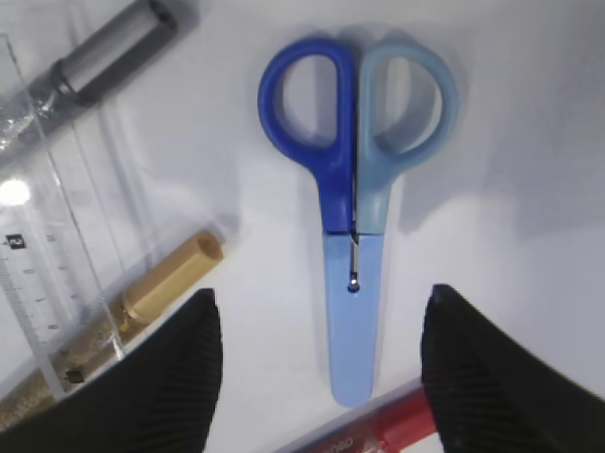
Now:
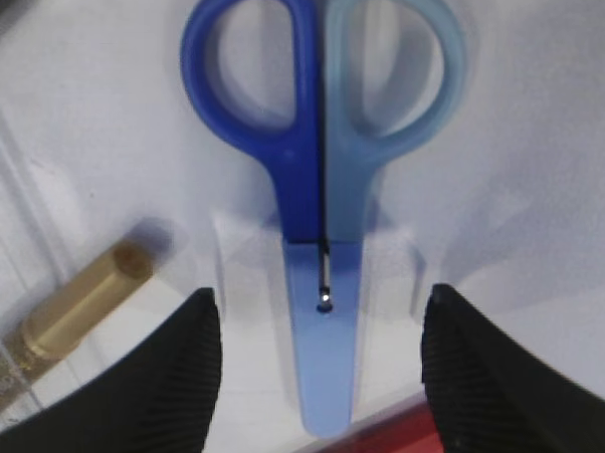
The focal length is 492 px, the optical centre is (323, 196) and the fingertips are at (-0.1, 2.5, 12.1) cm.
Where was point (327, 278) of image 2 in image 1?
[356, 264]
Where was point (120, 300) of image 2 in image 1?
[200, 276]
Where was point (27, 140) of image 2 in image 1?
[141, 153]
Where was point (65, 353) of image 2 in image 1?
[153, 318]
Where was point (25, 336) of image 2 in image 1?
[125, 303]
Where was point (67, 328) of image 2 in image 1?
[157, 298]
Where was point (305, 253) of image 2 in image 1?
[339, 243]
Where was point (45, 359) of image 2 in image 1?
[138, 322]
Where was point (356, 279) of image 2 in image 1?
[379, 264]
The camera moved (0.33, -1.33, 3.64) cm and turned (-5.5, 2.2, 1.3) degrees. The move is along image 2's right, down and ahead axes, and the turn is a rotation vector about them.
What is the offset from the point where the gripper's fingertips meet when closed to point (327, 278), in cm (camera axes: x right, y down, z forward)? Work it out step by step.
Match in image 1: (356, 264)
Lens distortion: small
Corrected for the turn = (356, 264) rotated by (5.5, -2.2, -1.3) degrees = (338, 216)
Parallax in y = 216 - 278 = -62 px
Pixels from centre = 216 - 196 = 20 px
Depth = (focal length × move down - pixels from centre × move ahead) / parallax = (492 × (-1.33) - 20 × 3.64) / (-62) = (-654.36 - 72.8) / (-62) = -727.16 / (-62) = 11.7 cm
Right of the camera = (x - centre x) × depth / focal length = (327 - 323) × 11.7 / 492 = 0.1 cm
Down from the camera = (y - centre y) × depth / focal length = (278 - 196) × 11.7 / 492 = 1.9 cm
From the fingertips = (right, down, depth) - fingertips = (0.1, 1.9, 11.7) - (-0.1, 2.5, 12.1) = (0.2, -0.6, -0.4) cm
Would the fingertips close on that exact spot? yes
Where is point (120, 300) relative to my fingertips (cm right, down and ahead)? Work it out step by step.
Match in image 1: (200, 276)
Lens distortion: small
Corrected for the turn = (200, 276) rotated by (5.5, -2.2, -1.3) degrees = (183, 232)
Parallax in y = 232 - 300 = -68 px
Pixels from centre = 232 - 196 = 36 px
Depth = (focal length × move down - pixels from centre × move ahead) / parallax = (492 × (-1.33) - 36 × 3.64) / (-68) = (-654.36 - 131.04) / (-68) = -785.4 / (-68) = 11.5 cm
Right of the camera = (x - centre x) × depth / focal length = (120 - 323) × 11.5 / 492 = -4.7 cm
Down from the camera = (y - centre y) × depth / focal length = (300 - 196) × 11.5 / 492 = 2.4 cm
From the fingertips = (right, down, depth) - fingertips = (-4.7, 2.4, 11.5) - (-0.1, 2.5, 12.1) = (-4.6, -0.1, -0.6) cm
Would the fingertips close on that exact spot? maybe
